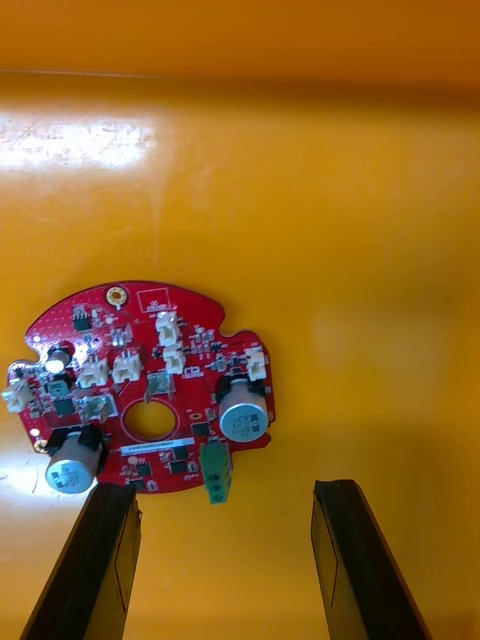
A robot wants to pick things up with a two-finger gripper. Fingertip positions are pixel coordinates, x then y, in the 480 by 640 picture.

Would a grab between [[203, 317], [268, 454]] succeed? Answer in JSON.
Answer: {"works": true}

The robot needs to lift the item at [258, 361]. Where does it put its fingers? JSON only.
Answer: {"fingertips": [[188, 371], [289, 421]]}

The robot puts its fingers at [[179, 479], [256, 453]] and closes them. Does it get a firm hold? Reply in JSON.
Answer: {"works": true}

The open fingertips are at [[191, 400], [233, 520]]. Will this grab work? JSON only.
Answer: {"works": false, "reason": "blocked"}

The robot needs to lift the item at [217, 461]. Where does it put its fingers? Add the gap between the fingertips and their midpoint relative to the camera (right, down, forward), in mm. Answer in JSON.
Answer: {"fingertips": [[164, 475], [270, 457]], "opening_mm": 41, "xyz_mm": [-5, 60, 151]}

